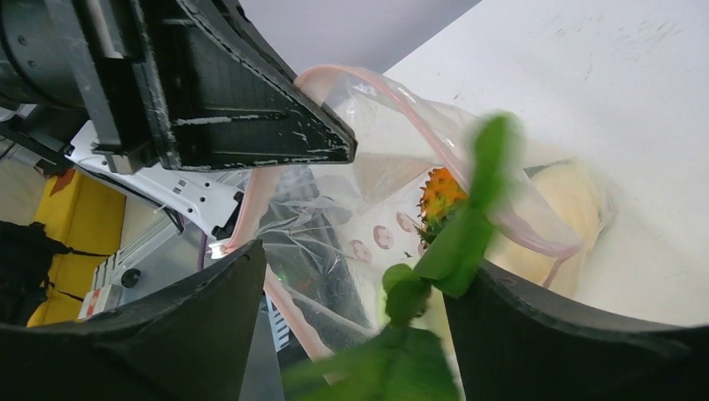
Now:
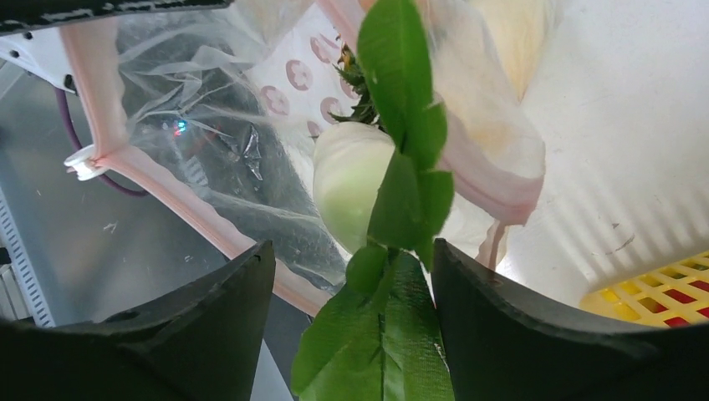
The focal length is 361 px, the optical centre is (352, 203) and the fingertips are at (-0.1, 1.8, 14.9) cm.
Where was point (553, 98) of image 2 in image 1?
[623, 272]
